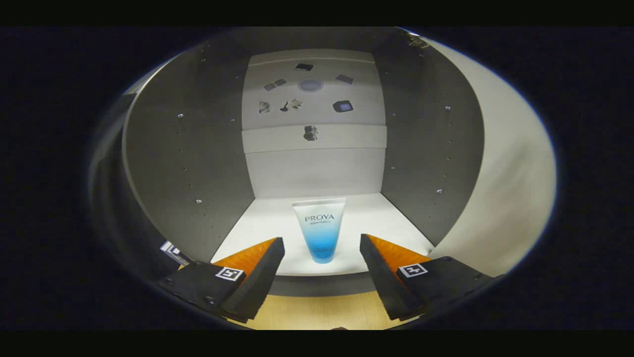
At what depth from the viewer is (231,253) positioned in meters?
0.23

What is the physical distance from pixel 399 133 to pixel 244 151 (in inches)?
15.10

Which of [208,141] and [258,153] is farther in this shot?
[258,153]

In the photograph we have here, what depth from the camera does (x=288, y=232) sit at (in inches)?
11.67

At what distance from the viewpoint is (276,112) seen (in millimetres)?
360

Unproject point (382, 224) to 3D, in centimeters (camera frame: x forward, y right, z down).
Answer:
(30.8, 12.6, 9.4)

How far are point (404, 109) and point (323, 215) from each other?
301mm

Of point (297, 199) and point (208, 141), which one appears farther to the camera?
point (297, 199)

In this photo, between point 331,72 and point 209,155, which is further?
point 331,72

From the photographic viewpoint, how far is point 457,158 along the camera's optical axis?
164 millimetres

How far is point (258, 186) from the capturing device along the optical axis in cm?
43.1

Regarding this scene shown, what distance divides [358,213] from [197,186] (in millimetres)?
328

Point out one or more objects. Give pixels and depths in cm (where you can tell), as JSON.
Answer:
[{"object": "white-to-blue plastic cosmetic tube", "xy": [320, 230], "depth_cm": 17.6}, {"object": "white shelf floor", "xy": [381, 217], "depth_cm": 33.3}, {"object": "light wooden tabletop", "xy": [317, 312]}, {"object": "open grey-walled cabinet", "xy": [198, 148], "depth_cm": 20.1}, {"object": "small square black-and-white marker", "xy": [412, 270]}]

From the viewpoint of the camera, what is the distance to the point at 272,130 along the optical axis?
0.37 metres

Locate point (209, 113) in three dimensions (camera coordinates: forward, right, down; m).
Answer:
(0.215, -0.201, -0.149)

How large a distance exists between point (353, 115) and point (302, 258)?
1.253 ft

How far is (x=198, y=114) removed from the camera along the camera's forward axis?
7.24 inches

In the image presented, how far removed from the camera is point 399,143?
0.33 meters
